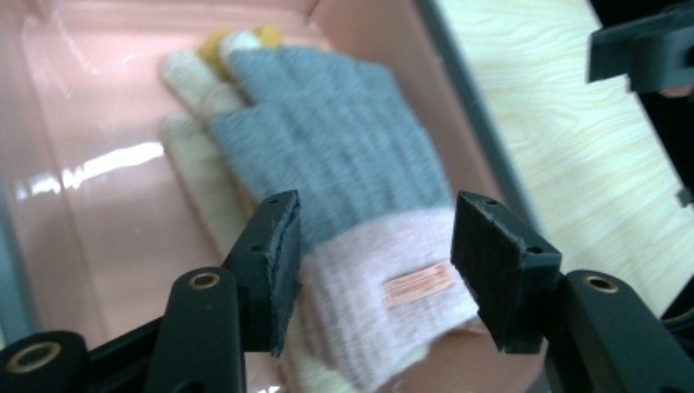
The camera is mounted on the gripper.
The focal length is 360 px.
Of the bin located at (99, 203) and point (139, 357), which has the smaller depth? Going with point (139, 357).
